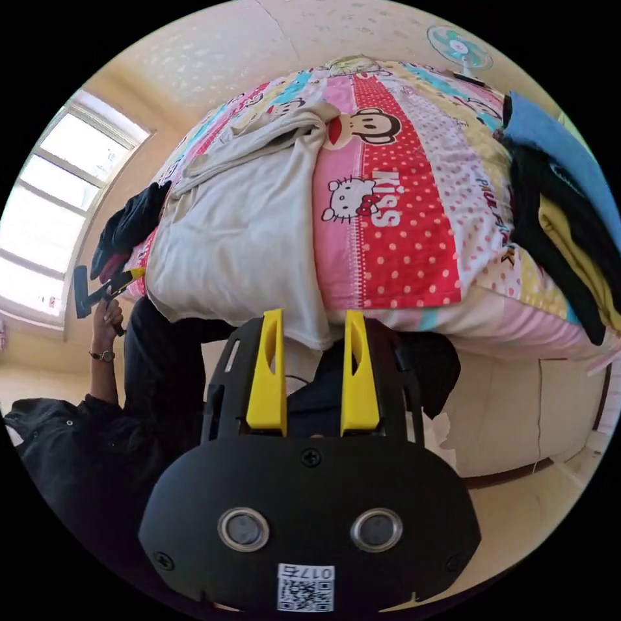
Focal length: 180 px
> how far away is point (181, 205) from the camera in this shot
The depth is 34.3 cm.
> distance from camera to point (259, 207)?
About 23.3 cm.
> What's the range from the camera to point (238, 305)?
Estimated at 24.9 cm.
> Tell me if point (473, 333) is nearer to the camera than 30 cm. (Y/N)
Y
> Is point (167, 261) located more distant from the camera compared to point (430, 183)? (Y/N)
Y
